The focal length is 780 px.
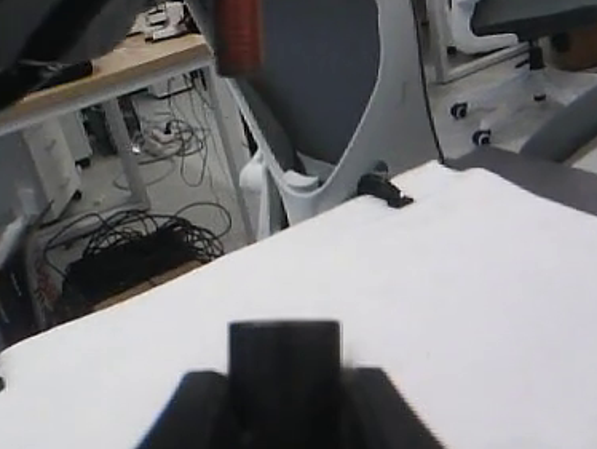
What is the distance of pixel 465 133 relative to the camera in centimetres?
290.0

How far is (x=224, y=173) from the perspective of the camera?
2.98 meters

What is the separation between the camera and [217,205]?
8.896ft

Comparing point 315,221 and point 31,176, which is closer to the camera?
point 315,221

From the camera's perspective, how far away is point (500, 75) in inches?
131.50

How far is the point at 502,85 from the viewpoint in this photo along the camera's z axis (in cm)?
309.7

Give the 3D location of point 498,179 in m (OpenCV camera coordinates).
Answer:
(0.196, -0.044, 0.772)

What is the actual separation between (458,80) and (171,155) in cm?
129.9

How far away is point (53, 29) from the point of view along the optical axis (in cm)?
16.2

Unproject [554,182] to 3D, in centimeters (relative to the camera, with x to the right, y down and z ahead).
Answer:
(24.0, -3.9, 74.0)

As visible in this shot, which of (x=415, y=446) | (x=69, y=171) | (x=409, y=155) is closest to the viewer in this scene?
(x=415, y=446)

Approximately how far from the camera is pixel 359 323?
59.2cm

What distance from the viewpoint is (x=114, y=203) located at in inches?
120.44

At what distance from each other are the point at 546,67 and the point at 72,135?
201.9 centimetres

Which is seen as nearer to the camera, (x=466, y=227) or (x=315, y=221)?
(x=466, y=227)

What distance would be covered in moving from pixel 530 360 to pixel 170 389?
0.823 feet

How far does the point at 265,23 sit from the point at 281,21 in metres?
0.04

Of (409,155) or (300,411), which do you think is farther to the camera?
(409,155)

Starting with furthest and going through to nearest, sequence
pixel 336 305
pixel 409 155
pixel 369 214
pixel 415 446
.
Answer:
pixel 409 155
pixel 369 214
pixel 336 305
pixel 415 446

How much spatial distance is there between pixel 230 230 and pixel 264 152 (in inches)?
47.77

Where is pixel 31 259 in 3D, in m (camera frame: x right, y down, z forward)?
(-0.673, 0.088, 1.960)

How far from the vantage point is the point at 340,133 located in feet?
3.90

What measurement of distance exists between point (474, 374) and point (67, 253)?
2.17 m
